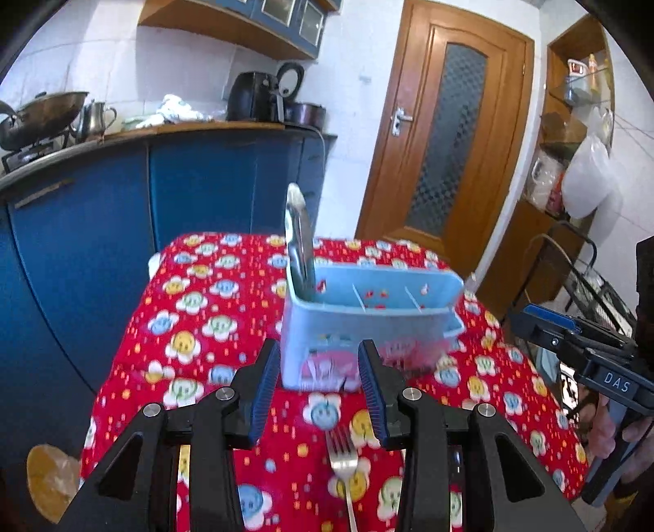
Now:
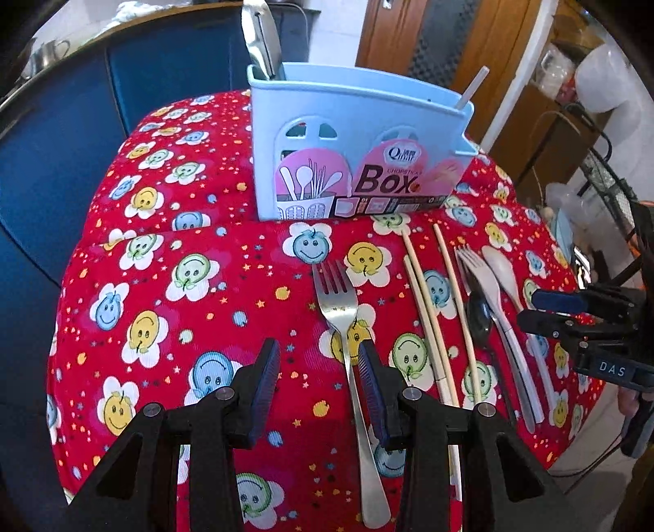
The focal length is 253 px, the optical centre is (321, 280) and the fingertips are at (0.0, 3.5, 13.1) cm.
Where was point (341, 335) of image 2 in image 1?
[344, 481]
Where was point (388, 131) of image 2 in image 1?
[390, 336]
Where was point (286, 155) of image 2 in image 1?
[312, 353]
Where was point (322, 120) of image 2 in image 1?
[342, 333]
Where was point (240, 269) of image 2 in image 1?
[270, 430]
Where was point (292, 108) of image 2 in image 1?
[321, 325]
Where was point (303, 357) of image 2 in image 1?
[316, 493]
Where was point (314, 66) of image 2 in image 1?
[337, 267]
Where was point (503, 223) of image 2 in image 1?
[485, 374]
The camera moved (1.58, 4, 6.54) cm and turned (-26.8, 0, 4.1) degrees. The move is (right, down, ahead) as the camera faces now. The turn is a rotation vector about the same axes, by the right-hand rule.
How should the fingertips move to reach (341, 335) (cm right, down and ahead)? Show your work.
Same point in image 1: (344, 481)
Lens distortion: too large to triangulate
Depth by eye ≈ 14.4 cm
Right of the camera = (x - centre x) * depth / focal length = (341 - 321) * 14.4 / 253 = 1.1 cm
Down from the camera = (y - centre y) * depth / focal length = (335 - 280) * 14.4 / 253 = 3.1 cm
Offset = (right, down, depth) - fingertips = (1.1, 3.1, 14.4) - (0.0, 3.5, 13.1) = (1.1, -0.4, 1.3) cm
If I closed now, would that point be between the fingertips? maybe
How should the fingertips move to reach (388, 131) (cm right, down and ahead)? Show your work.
Same point in image 1: (390, 336)
Lens distortion: too large to triangulate
Depth by eye ≈ 13.6 cm
Right of the camera ≈ 4.2 cm
Down from the camera ≈ -9.4 cm
Offset = (right, down, depth) - fingertips = (4.2, -9.4, 13.6) - (0.0, 3.5, 13.1) = (4.2, -12.9, 0.5) cm
If I closed now, would that point be between the fingertips? no
